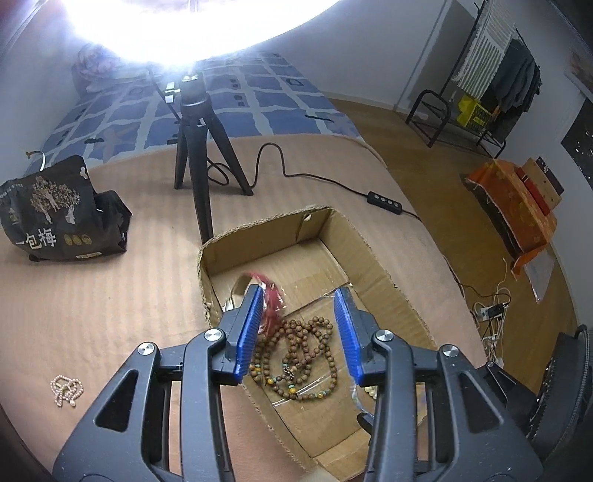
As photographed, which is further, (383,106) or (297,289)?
(383,106)

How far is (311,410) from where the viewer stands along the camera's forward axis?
0.183 meters

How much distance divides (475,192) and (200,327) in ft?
5.594

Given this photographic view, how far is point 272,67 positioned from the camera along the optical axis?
82.3 centimetres

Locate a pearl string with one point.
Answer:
[66,389]

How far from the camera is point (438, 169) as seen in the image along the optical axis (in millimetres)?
1256

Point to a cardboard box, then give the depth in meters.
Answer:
[371,256], 0.245 meters

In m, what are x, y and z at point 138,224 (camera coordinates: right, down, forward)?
(-0.226, -0.014, 0.268)

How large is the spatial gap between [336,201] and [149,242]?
11.44 inches

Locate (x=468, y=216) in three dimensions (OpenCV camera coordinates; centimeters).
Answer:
(98.9, -10.3, 105.1)

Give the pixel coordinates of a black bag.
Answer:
(59, 211)

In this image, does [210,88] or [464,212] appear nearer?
[210,88]

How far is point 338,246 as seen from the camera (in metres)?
0.285

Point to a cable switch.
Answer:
(384, 198)

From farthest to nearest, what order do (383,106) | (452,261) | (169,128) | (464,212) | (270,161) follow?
1. (383,106)
2. (464,212)
3. (452,261)
4. (169,128)
5. (270,161)

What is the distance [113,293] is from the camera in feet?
0.679

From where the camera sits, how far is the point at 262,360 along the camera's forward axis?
206 mm

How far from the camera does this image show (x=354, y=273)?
27.4 cm

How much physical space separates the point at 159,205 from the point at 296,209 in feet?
0.689

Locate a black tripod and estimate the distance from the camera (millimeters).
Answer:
(196, 148), 203 millimeters

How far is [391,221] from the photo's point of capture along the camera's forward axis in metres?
0.374

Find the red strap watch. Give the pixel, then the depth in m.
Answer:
(272, 297), 0.222 m

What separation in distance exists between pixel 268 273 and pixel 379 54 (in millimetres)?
1789
